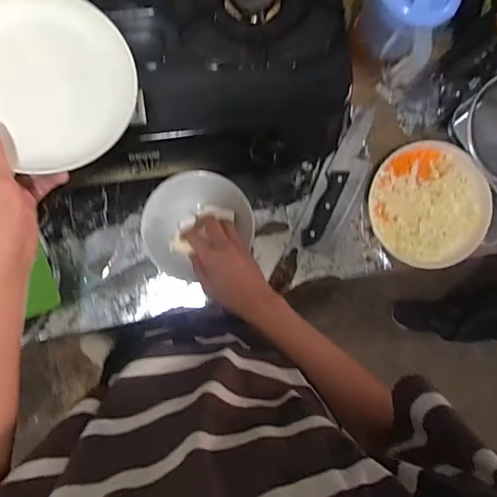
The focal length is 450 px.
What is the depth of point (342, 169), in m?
0.688
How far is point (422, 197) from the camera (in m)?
0.669
